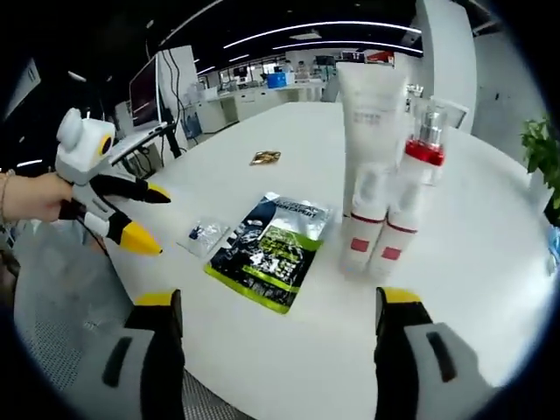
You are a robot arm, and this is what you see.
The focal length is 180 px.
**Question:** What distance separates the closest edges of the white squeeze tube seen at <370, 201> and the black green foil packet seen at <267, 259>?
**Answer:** approximately 33 millimeters

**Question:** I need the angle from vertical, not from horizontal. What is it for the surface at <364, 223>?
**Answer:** approximately 3 degrees

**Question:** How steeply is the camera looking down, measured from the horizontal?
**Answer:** approximately 41 degrees

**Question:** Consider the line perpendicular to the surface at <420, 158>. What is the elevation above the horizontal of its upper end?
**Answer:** approximately 25 degrees

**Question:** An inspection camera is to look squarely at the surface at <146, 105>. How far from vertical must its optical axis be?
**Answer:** approximately 79 degrees

